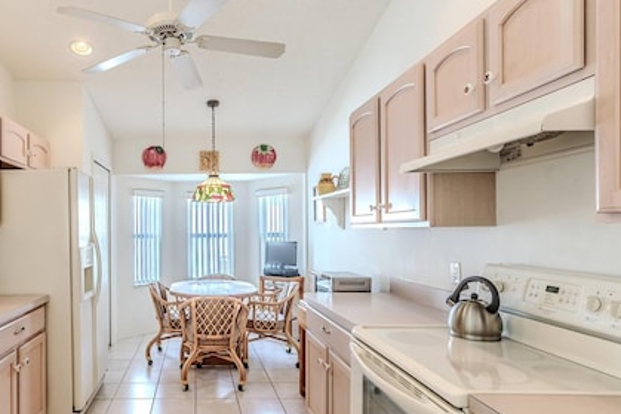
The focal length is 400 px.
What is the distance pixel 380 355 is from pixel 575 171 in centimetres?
95

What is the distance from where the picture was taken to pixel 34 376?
2229mm

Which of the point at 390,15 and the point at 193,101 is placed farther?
the point at 193,101

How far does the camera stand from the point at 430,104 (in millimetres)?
1904

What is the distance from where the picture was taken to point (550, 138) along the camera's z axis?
5.11 ft

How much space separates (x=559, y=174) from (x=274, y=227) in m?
4.28

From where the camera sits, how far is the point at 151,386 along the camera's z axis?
3.20 metres

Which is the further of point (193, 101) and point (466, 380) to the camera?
point (193, 101)

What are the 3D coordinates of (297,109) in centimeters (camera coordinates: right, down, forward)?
(-18, -105, 441)

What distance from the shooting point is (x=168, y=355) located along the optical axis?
4.10m

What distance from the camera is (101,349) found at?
3005 millimetres

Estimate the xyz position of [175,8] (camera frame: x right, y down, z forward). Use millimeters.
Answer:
(-938, -1348, 2690)

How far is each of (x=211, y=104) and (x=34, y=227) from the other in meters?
2.21

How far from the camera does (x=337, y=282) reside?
113 inches

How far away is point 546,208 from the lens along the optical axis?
169cm

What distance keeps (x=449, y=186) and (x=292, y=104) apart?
272cm

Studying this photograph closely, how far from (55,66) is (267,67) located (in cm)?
180

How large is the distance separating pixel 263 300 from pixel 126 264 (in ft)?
6.28

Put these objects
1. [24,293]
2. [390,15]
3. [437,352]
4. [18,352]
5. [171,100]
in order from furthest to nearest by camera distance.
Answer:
1. [171,100]
2. [390,15]
3. [24,293]
4. [18,352]
5. [437,352]

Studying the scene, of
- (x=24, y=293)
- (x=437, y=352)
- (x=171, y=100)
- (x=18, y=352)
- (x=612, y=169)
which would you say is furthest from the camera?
(x=171, y=100)

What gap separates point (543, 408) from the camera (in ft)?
3.34

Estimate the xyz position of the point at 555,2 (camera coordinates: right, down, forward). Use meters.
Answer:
(0.68, -0.57, 1.30)

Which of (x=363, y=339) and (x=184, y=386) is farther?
(x=184, y=386)
